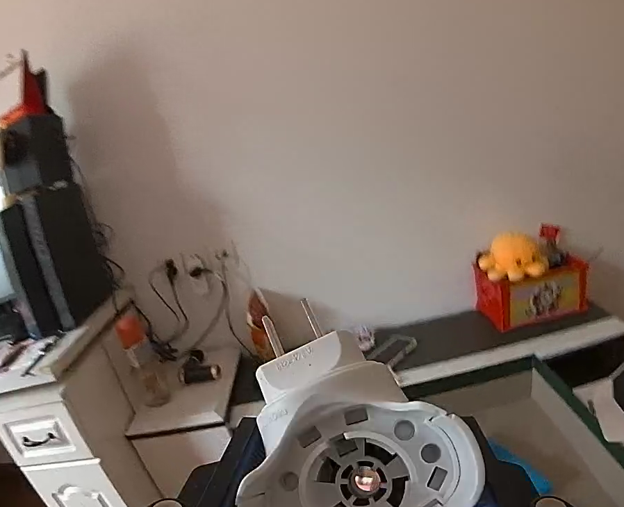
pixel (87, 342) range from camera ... 0.95 m
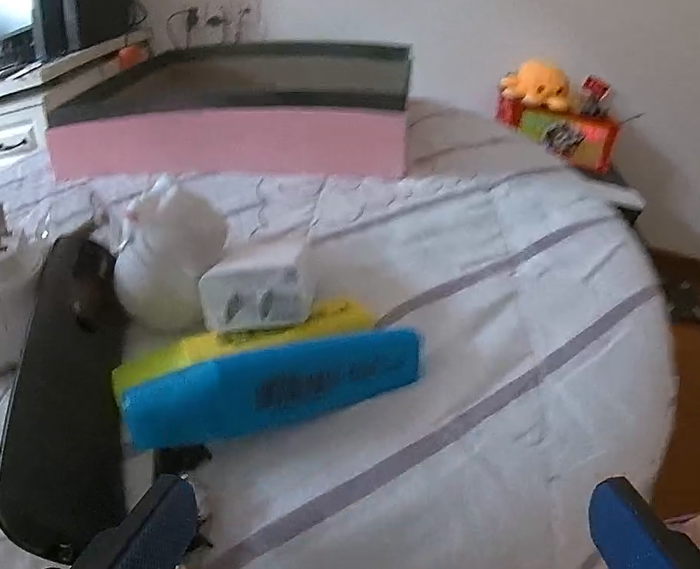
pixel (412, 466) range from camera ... 0.13 m
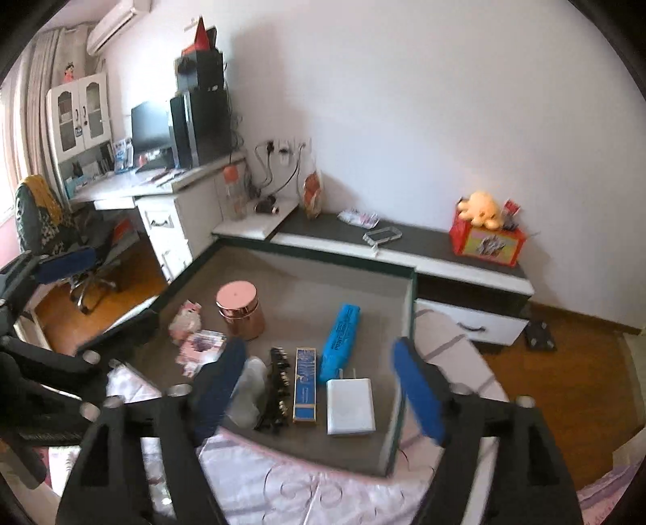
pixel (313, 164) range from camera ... 1.12 m
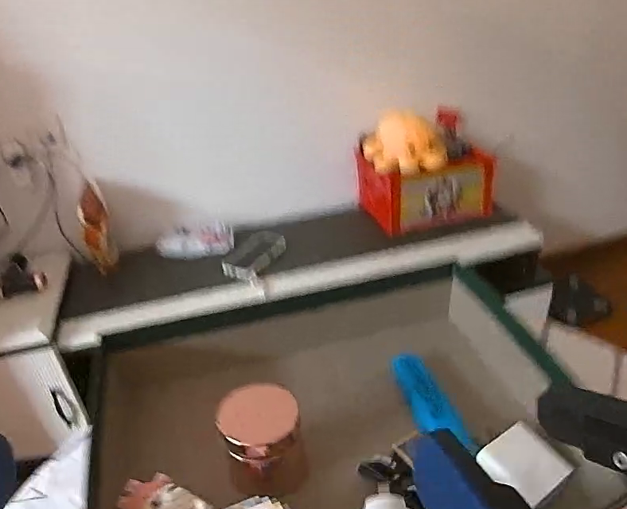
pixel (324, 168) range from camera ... 1.29 m
